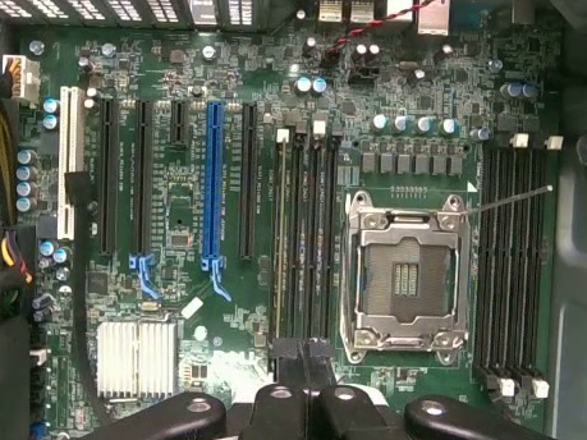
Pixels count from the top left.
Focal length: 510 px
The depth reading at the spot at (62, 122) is 27.0 centimeters.
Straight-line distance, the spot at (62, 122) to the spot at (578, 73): 29.6 centimeters.
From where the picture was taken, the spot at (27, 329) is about 26.7 centimeters away.
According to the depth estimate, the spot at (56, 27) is 28.0 centimeters from the camera.
